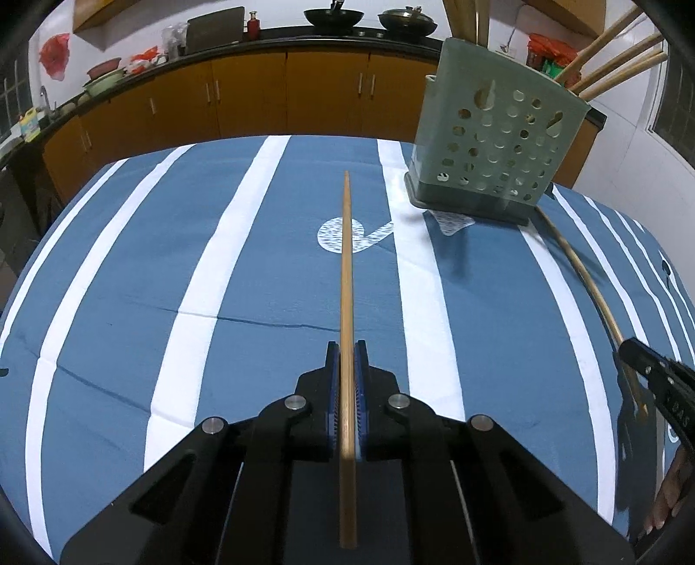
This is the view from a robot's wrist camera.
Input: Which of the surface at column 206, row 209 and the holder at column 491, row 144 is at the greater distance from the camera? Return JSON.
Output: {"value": "surface at column 206, row 209"}
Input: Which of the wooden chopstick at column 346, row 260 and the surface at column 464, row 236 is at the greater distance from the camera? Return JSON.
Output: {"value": "surface at column 464, row 236"}
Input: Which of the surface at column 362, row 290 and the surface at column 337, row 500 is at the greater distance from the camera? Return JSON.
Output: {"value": "surface at column 362, row 290"}
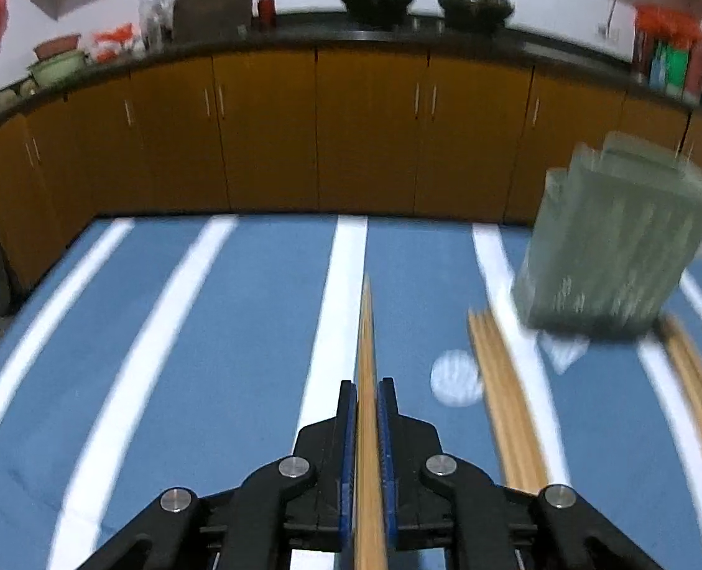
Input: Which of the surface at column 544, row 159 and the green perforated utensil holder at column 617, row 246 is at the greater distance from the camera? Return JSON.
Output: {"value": "surface at column 544, row 159"}
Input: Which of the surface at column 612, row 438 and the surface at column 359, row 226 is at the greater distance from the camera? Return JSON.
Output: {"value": "surface at column 359, row 226"}
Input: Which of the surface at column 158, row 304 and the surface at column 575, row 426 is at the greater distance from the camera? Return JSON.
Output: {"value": "surface at column 158, row 304"}
